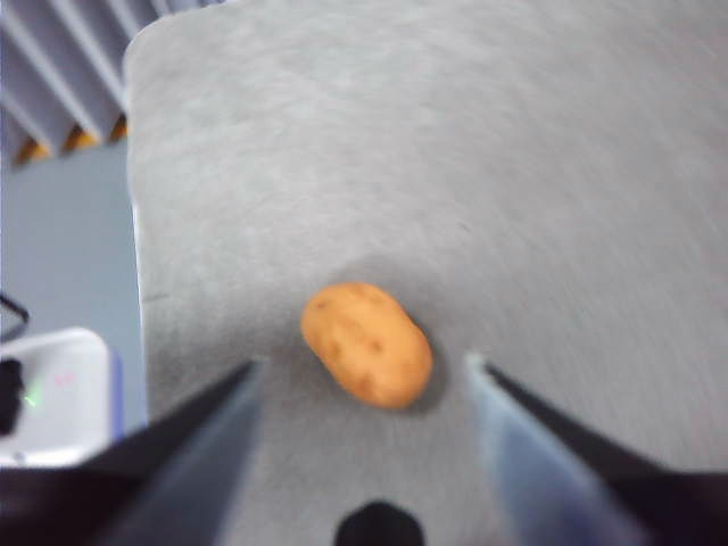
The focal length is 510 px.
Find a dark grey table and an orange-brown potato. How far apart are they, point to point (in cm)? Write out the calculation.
Dark grey table: pixel (545, 171), depth ~ 40.8 cm
Orange-brown potato: pixel (366, 342), depth ~ 29.8 cm
Difference in the image plane ~ 18.5 cm
Depth difference = 40.8 - 29.8 = 11.0 cm
Total distance = sqrt(difference in the image plane**2 + depth difference**2) = sqrt(18.5**2 + 11.0**2) = 21.5 cm
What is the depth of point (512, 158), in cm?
41.5
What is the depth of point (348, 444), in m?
0.322
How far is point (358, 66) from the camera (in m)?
0.477
